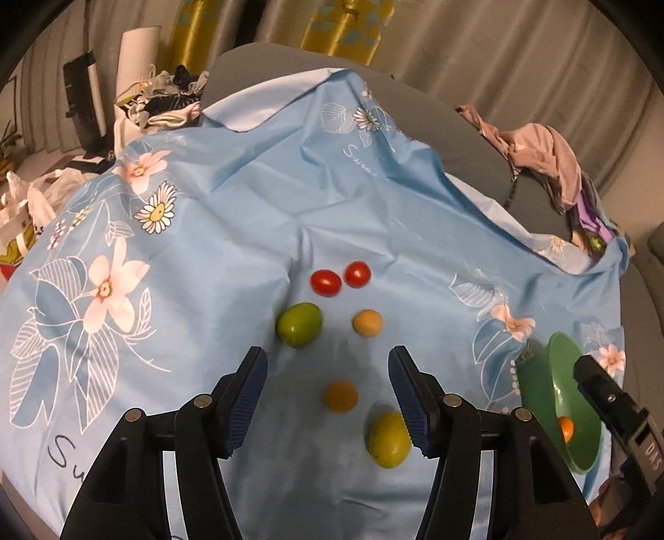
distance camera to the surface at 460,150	18.0 inches
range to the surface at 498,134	19.5 inches
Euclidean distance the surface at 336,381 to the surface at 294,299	3.3 inches
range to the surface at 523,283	16.5 inches
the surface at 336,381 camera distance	8.1 inches
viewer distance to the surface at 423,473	6.7 inches
